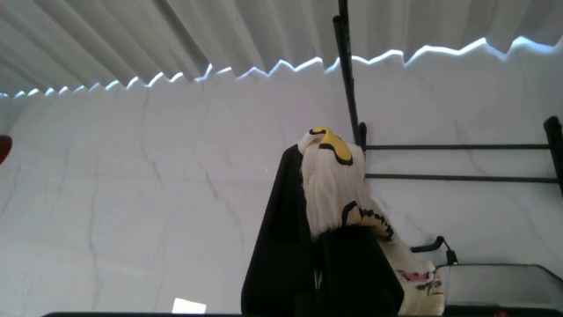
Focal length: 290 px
Depth reading at point (442,239)? Answer in centimetres. Write numbers in words.
one hundred three centimetres
What's the distance from my viewpoint to point (17,252)? Answer in centimetres. Write numbers in words.
one hundred fifty-seven centimetres
Along the viewing direction, how far away is point (173,224)? Answer in centimetres. Write numbers in words.
one hundred thirty-nine centimetres
Is it point (559,105) or point (192,95) that's farther from the camera?
point (192,95)
Estimate the camera's range to point (459,89). Answer in centimetres. Write numbers in words.
one hundred thirty centimetres
How far is point (192,95) from point (459,89)? Answer in centimetres. Write numbers in words.
one hundred forty-six centimetres
